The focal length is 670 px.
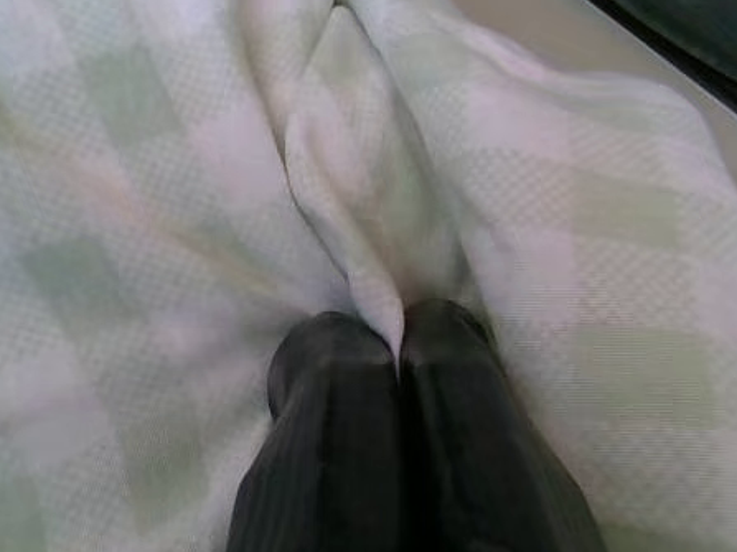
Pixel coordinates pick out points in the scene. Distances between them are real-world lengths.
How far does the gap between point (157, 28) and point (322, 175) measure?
0.103 ft

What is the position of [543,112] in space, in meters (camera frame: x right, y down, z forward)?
(0.024, -0.022, 0.094)

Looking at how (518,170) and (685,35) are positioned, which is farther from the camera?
(685,35)

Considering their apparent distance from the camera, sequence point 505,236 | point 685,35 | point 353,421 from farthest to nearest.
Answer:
point 685,35, point 505,236, point 353,421

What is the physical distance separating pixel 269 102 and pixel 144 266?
0.031 meters

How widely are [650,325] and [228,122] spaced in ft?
0.199

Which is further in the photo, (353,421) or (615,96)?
(615,96)

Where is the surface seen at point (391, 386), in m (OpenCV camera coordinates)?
(0.002, 0.012, 0.073)

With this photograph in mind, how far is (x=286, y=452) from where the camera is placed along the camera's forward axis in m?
0.063

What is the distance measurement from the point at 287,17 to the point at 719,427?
0.082 metres

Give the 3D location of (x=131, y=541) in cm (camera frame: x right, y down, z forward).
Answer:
(-2.8, 3.1, 7.6)

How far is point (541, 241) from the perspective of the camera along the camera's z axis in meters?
0.085

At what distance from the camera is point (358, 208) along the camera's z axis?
96mm

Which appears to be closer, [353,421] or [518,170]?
[353,421]

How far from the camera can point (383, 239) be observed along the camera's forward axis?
9.6 centimetres

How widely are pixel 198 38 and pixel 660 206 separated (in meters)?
0.067

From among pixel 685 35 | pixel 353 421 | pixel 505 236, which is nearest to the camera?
pixel 353 421

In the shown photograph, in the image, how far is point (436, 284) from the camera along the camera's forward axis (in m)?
0.095

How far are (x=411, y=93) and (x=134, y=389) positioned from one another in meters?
0.056

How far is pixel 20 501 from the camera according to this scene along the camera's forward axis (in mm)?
74

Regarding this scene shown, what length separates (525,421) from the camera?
6.8 centimetres

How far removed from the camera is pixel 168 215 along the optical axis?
3.45 inches

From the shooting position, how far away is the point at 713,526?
0.069 m
